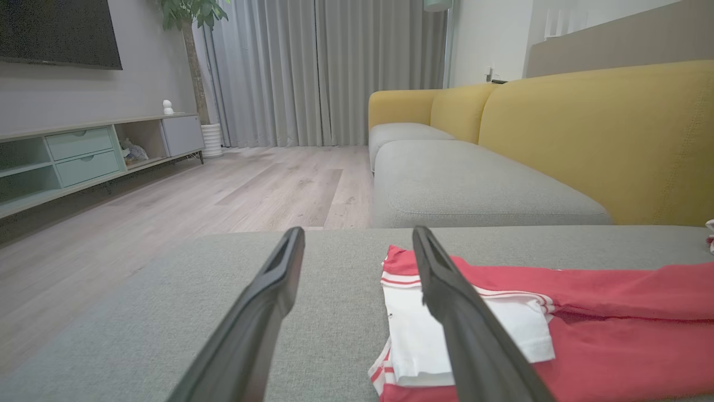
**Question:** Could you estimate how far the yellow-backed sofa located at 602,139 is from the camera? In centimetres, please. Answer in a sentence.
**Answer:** The estimated depth of the yellow-backed sofa located at 602,139 from the camera is 72 centimeters.

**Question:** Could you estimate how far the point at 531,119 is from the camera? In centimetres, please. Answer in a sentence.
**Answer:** The estimated depth of the point at 531,119 from the camera is 106 centimeters.

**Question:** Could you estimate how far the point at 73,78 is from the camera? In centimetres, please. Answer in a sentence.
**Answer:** The estimated depth of the point at 73,78 from the camera is 174 centimeters.

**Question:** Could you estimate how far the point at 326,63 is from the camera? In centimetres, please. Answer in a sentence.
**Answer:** The estimated depth of the point at 326,63 from the camera is 333 centimeters.

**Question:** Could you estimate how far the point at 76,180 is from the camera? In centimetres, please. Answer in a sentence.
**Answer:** The estimated depth of the point at 76,180 from the camera is 149 centimeters.

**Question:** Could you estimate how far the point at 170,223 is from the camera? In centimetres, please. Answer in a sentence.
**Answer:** The estimated depth of the point at 170,223 from the camera is 140 centimeters.

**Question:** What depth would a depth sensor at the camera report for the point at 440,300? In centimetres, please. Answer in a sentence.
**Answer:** Along the camera's viewing axis, the point at 440,300 is 8 centimeters out.

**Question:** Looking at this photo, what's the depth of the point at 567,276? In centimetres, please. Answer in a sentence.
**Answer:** From where the picture was taken, the point at 567,276 is about 28 centimeters away.

